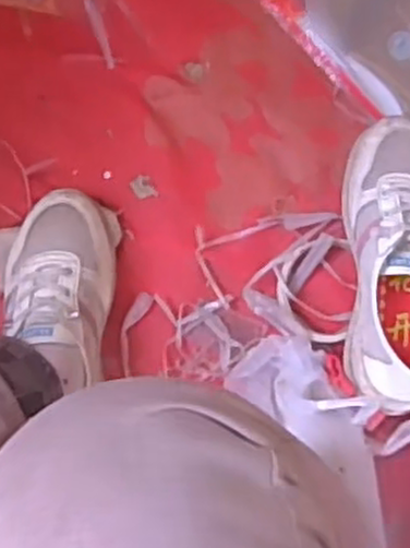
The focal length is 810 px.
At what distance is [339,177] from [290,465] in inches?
17.55

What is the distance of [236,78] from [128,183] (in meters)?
0.144

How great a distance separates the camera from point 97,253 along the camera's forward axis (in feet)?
2.296

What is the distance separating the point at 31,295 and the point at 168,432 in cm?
39.3

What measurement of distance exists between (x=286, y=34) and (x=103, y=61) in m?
0.180

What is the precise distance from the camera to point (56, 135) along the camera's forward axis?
755 mm

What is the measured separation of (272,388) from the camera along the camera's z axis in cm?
71.6

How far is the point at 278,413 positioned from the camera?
2.343 feet

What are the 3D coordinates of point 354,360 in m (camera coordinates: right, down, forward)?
(0.126, 0.071, 0.692)

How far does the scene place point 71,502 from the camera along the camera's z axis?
27.9 cm

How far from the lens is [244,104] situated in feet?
2.463

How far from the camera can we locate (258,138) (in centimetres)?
74.5

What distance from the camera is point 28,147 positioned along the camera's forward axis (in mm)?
755

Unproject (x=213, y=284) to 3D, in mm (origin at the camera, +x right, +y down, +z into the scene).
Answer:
(7, 8, 740)

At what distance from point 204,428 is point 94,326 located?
39.5cm

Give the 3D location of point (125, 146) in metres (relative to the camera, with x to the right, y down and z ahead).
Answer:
(-0.075, -0.120, 0.753)

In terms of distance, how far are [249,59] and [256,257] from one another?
19.0 cm

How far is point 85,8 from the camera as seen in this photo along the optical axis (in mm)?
754
